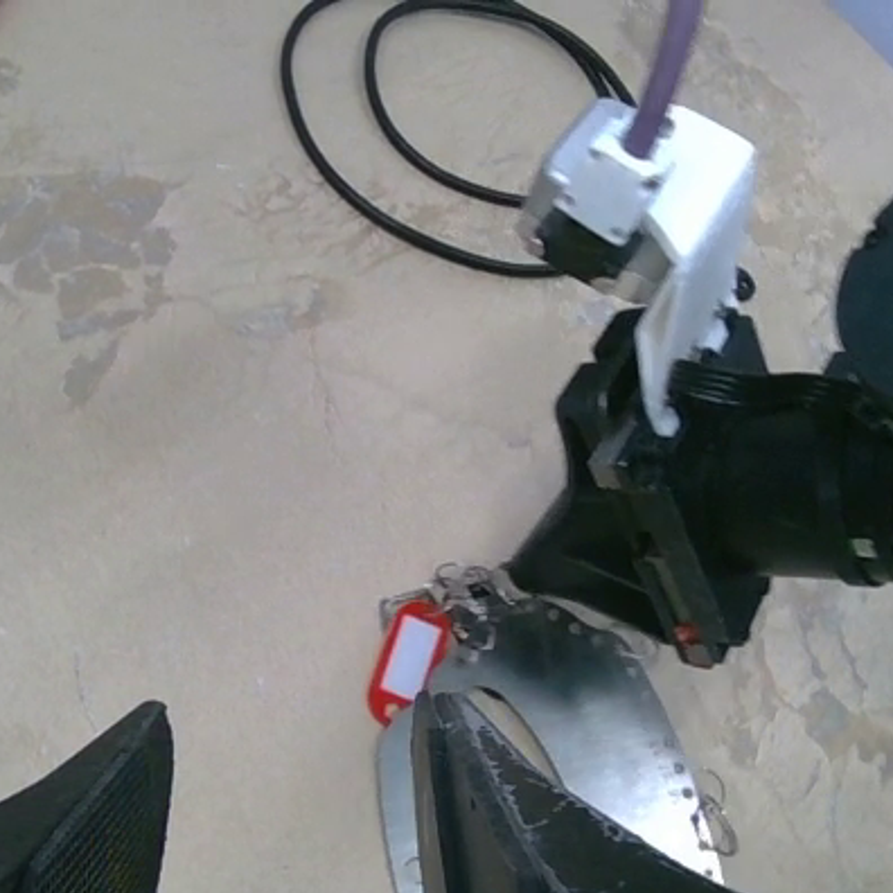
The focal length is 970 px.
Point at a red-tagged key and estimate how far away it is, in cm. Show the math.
Pixel: (418, 621)
Opposite edges: (391, 720), (429, 599)
Size in the image = √((429 − 391)² + (720 − 599)²) = 127 px
True size ≈ 4.7 cm
Distance = focal length × true size / size in the image = 970 × 4.7 / 127 = 35.9 cm
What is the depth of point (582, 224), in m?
0.23
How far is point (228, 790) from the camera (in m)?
0.32
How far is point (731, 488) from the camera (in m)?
0.26
